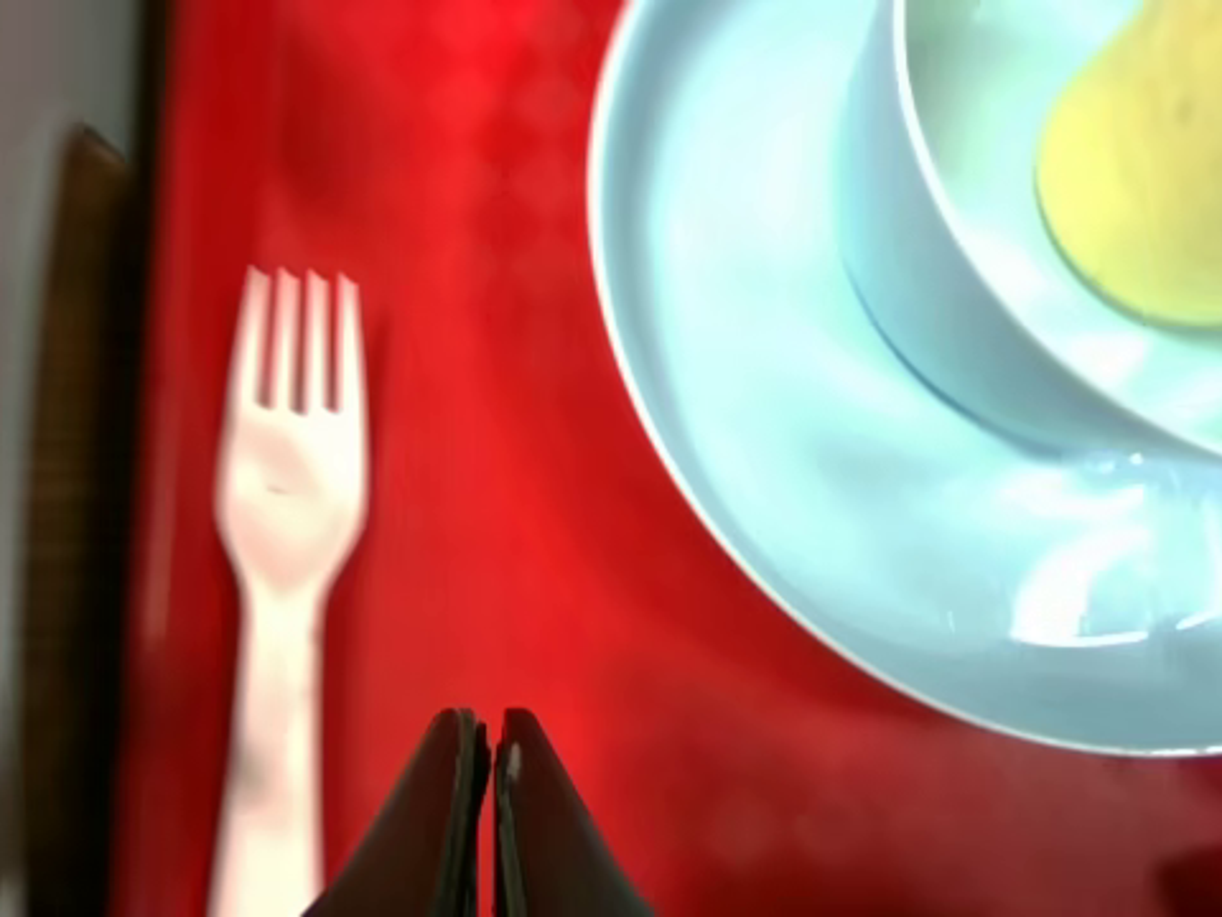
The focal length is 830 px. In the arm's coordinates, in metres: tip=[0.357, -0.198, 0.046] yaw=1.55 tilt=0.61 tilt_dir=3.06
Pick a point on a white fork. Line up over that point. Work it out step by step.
White fork: pixel (291, 475)
Spot straight below the gripper: (474, 693)
Error right in the image: about -0.035 m
Error up in the image: about 0.040 m
Image right, in the arm's axes = (cos(yaw), sin(yaw)) = (cos(1.55), sin(1.55)) = (0.021, 1.000)
Image up, in the arm's axes = (-sin(yaw), cos(yaw)) = (-1.000, 0.021)
Move = error right * image right + error up * image up = -0.035 * (0.021, 1.000) + 0.040 * (-1.000, 0.021) = (-0.041, -0.034) m
Goal = tip + move = (0.357, -0.198) + (-0.041, -0.034) = (0.316, -0.232) m
Distance to move = sqrt((-0.041)^2 + (-0.034)^2) = 0.053 m
Already lined up (within 0.02 m)? 0.053 >= 0.02, so no
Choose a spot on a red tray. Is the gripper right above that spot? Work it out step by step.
Red tray: pixel (375, 151)
Spot straight below the gripper: (474, 693)
Error right in the image: about -0.021 m
Error up in the image: about 0.107 m
Image right, in the arm's axes = (cos(yaw), sin(yaw)) = (cos(1.55), sin(1.55)) = (0.021, 1.000)
Image up, in the arm's axes = (-sin(yaw), cos(yaw)) = (-1.000, 0.021)
Move = error right * image right + error up * image up = -0.021 * (0.021, 1.000) + 0.107 * (-1.000, 0.021) = (-0.107, -0.019) m
Goal = tip + move = (0.357, -0.198) + (-0.107, -0.019) = (0.250, -0.217) m
Distance to move = sqrt((-0.107)^2 + (-0.019)^2) = 0.109 m
Lined up (within 0.02 m)? 0.109 >= 0.02, so no
